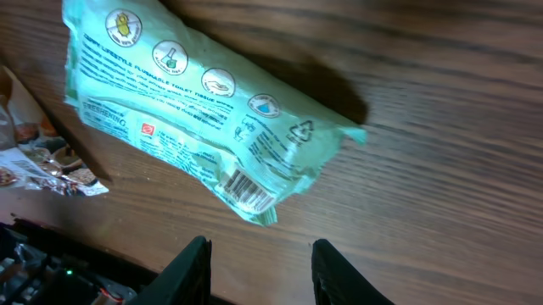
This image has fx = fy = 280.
Question: Would sliding the recycling triangle a little leftward in the image bring it nearer to the green packet at (204, 127)?
Answer: yes

Question: If this image were mirrored top-to-bottom, would the green packet at (204, 127) then be to the right or left of the recycling triangle?
Answer: left

Question: Rotate this image 180 degrees: would the barcode then appear higher than the green packet at (204, 127)?
Answer: yes

